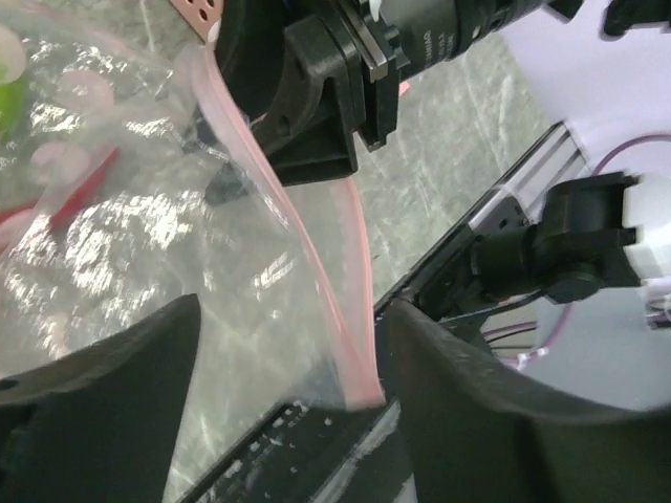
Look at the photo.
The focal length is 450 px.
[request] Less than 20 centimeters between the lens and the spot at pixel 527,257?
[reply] No
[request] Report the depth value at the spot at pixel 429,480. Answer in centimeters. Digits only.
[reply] 9.9
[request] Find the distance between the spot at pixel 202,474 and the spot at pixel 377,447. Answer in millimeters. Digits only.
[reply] 137
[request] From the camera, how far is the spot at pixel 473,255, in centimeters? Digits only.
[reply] 43.8
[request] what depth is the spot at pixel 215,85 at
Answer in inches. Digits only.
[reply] 7.6
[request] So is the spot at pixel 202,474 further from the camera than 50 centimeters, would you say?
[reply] No
